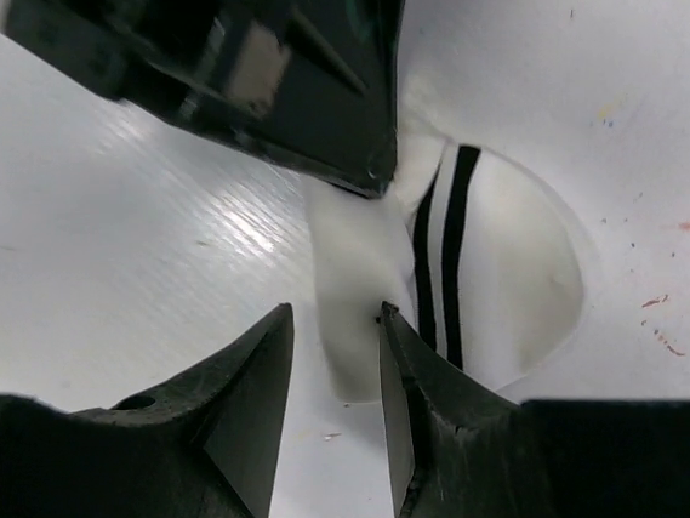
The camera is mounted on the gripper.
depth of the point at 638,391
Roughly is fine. Looks like 0.17 m.
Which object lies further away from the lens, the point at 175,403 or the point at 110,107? It would be the point at 110,107.
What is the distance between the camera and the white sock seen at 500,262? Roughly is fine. Approximately 0.16 m.
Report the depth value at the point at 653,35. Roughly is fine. Looks like 0.15 m.
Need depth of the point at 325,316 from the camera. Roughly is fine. Looks like 0.17 m.
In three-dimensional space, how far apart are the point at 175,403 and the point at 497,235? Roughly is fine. Close to 0.12 m.
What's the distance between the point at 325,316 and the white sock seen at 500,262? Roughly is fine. That's roughly 0.06 m.
